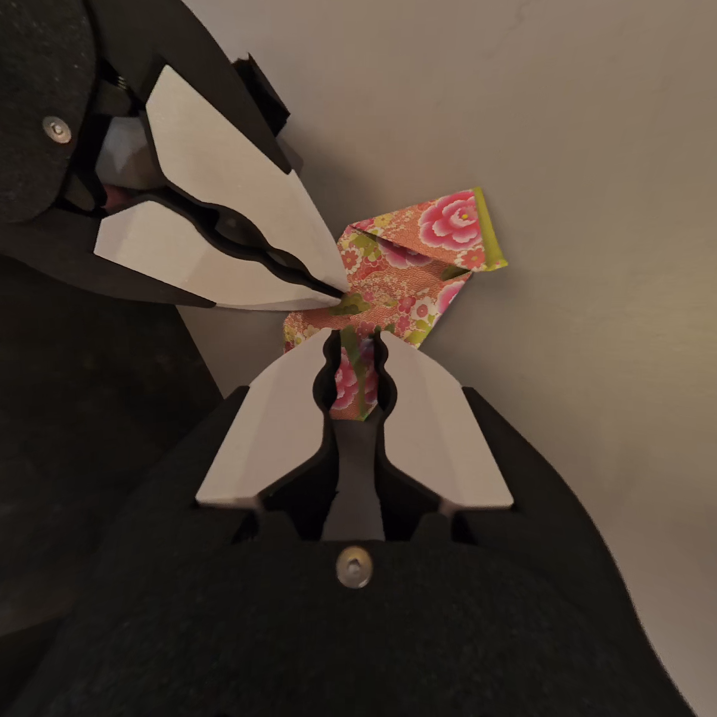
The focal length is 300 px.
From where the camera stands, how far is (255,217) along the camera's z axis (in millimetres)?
110

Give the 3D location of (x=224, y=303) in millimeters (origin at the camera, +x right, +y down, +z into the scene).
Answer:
(-55, -23, 124)

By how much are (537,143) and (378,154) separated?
6.4 centimetres

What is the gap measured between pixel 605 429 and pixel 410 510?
0.095 meters

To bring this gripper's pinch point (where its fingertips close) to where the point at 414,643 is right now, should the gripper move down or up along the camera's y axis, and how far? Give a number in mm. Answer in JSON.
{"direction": "down", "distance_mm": 50}

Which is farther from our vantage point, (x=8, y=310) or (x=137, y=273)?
(x=8, y=310)

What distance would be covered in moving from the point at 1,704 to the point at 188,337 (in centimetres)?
18.6

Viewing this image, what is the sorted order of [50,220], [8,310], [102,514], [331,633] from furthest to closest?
[8,310]
[102,514]
[50,220]
[331,633]

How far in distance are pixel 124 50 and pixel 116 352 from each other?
18.2 cm

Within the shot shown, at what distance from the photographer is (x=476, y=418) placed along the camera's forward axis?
83mm

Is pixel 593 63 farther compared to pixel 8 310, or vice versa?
pixel 8 310

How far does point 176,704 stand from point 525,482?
0.068 m

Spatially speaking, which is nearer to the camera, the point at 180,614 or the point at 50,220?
the point at 180,614

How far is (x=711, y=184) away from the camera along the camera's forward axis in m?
0.097

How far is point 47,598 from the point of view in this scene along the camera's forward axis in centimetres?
11.9

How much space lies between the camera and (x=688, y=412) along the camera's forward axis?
106 millimetres

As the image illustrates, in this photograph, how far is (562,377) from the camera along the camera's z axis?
11.9cm

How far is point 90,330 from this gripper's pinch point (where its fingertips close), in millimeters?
193

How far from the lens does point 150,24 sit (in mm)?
78

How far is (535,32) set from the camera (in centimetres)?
11.1

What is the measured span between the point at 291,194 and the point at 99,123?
2.27 inches

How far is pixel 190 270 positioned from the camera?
113 mm

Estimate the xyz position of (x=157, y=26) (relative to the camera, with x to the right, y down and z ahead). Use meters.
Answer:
(-0.053, -0.087, 0.079)

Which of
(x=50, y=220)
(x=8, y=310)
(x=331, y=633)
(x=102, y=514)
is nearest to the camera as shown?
(x=331, y=633)

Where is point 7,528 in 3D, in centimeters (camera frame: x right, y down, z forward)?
(-14.1, 6.8, 12.1)

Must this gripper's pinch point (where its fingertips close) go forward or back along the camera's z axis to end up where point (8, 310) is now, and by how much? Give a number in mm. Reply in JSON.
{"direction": "forward", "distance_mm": 39}

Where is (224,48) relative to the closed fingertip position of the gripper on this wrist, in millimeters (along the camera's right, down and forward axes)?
(-72, -158, 21)
